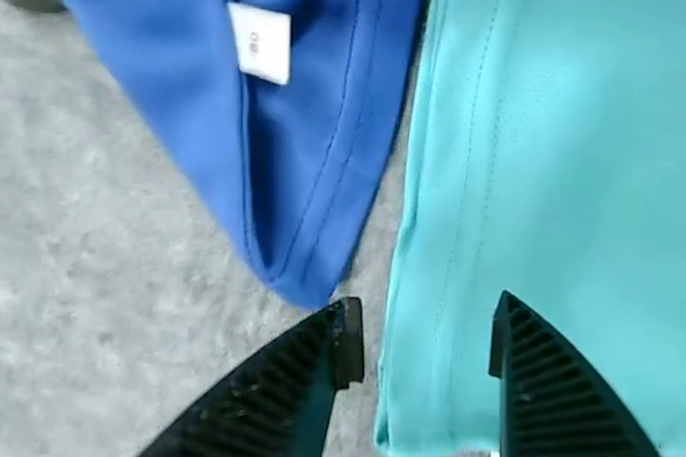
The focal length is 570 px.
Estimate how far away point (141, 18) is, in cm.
13.3
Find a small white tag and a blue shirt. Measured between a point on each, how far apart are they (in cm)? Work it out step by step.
Small white tag: at (260, 43), depth ≈ 12.6 cm
Blue shirt: at (287, 152), depth ≈ 14.9 cm
Offset in the image plane ≈ 2.2 cm
Depth offset = 14.9 - 12.6 = 2.3 cm
Straight-line distance = √(offset in the image plane² + depth offset²) = √(2.2² + 2.3²) = 3.2 cm
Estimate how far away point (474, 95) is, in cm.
15.0
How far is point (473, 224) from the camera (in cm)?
15.9
